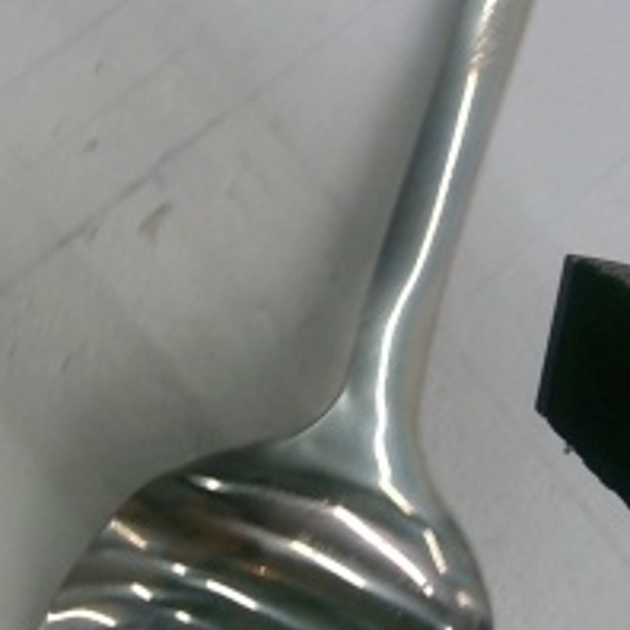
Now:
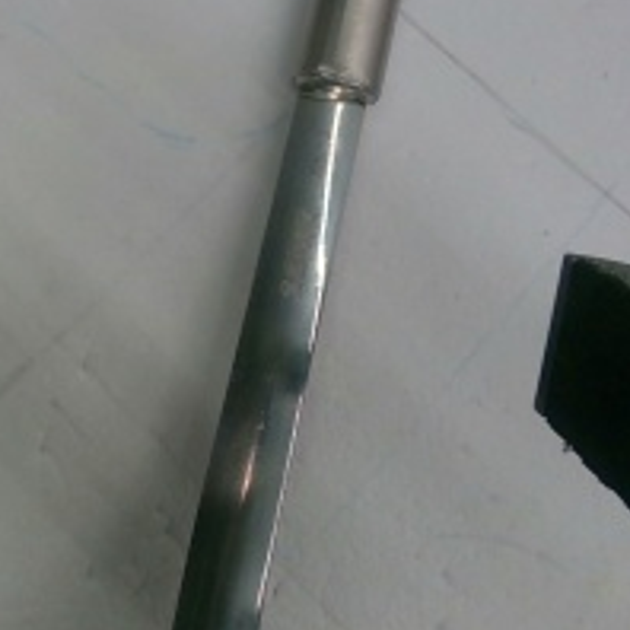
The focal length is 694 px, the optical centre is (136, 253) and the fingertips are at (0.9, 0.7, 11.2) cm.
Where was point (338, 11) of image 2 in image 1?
out of view
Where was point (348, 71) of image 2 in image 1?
out of view
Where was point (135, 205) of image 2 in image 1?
out of view
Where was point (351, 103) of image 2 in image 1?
out of view
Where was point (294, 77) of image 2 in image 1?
out of view
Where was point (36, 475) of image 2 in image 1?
[221, 215]
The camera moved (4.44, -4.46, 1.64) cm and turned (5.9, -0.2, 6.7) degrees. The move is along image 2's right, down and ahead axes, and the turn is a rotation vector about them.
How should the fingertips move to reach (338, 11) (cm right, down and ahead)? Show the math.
Match in image 1: out of view, so can't triangulate
Estimated depth ≈ 17.0 cm
Right of the camera = (x - centre x) · depth / focal length = (338 - 136) · 17.0 / 694 = 4.9 cm
Down from the camera = (y - centre y) · depth / focal length = (11 - 253) · 17.0 / 694 = -5.9 cm
Offset = (right, down, depth) - fingertips = (4.9, -5.9, 17.0) - (0.9, 0.7, 11.2) = (4.0, -6.6, 5.8) cm
Is that point where the fingertips would close? no
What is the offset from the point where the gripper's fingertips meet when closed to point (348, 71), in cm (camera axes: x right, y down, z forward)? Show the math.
Match in image 1: out of view, so can't triangulate
Estimated depth ≈ 16.5 cm
Right of the camera = (x - centre x) · depth / focal length = (348 - 136) · 16.5 / 694 = 5.0 cm
Down from the camera = (y - centre y) · depth / focal length = (71 - 253) · 16.5 / 694 = -4.3 cm
Offset = (right, down, depth) - fingertips = (5.0, -4.3, 16.5) - (0.9, 0.7, 11.2) = (4.1, -5.0, 5.3) cm
Is that point where the fingertips would close? no
